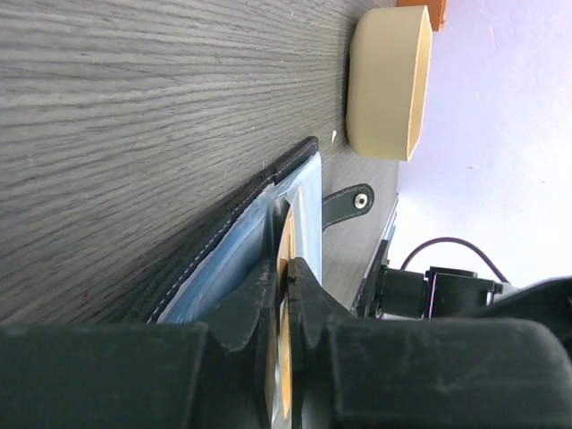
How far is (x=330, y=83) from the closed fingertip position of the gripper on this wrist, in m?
0.120

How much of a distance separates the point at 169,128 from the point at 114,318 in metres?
0.046

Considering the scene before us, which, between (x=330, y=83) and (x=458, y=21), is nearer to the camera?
(x=330, y=83)

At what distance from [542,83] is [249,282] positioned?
721 millimetres

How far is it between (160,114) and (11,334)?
6.6 centimetres

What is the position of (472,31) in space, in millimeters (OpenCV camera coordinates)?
(310, -304, 639)

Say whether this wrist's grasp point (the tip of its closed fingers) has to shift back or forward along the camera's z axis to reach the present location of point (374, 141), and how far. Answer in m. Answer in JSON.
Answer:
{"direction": "forward", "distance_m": 0.108}

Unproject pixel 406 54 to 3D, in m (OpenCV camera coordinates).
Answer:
(0.071, -0.094, 0.228)

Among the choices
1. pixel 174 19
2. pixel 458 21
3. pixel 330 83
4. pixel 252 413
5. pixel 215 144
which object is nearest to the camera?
pixel 252 413

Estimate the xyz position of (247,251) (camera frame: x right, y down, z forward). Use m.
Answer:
(-0.013, 0.012, 0.127)

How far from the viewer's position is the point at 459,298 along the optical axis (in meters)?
0.457

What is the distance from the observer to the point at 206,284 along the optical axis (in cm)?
10.4

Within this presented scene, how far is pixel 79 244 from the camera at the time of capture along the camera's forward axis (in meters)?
0.073

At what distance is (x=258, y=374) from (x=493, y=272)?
82.8 centimetres

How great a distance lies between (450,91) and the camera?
683 millimetres

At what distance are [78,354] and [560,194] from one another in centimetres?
82.9

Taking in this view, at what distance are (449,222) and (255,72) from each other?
73.1 cm

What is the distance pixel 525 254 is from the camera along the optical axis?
0.745 m

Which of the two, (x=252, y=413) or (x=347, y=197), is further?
(x=347, y=197)

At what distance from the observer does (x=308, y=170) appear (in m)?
0.173

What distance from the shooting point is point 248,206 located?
128mm

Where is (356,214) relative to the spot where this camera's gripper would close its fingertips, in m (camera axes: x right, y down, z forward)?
(0.048, -0.018, 0.103)

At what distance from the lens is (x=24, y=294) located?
6.4 cm

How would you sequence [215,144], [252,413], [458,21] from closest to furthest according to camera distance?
[252,413]
[215,144]
[458,21]

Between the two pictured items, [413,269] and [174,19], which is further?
[413,269]

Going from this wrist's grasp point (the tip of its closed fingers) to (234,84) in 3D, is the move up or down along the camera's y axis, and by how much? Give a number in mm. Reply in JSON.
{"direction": "up", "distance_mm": 59}

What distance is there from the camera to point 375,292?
493 millimetres
